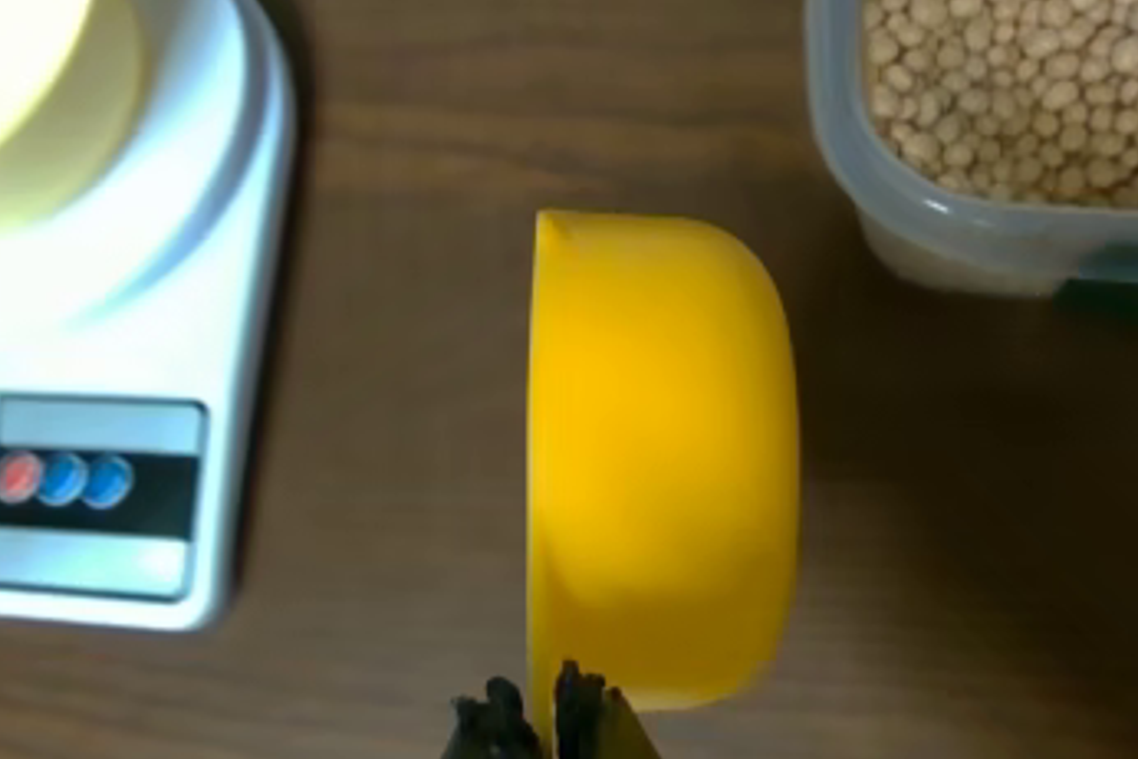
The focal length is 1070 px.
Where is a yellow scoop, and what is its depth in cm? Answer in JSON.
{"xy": [662, 399], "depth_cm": 10.7}
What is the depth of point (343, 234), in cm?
32.8
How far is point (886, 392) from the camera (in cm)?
28.5
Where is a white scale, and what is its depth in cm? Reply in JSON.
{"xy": [11, 382], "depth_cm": 30.7}
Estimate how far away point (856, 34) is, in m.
0.24
